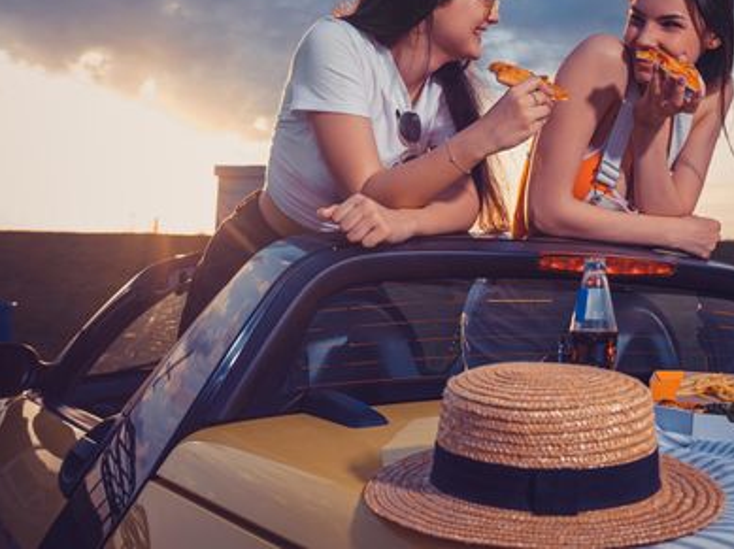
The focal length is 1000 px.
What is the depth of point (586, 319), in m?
2.244
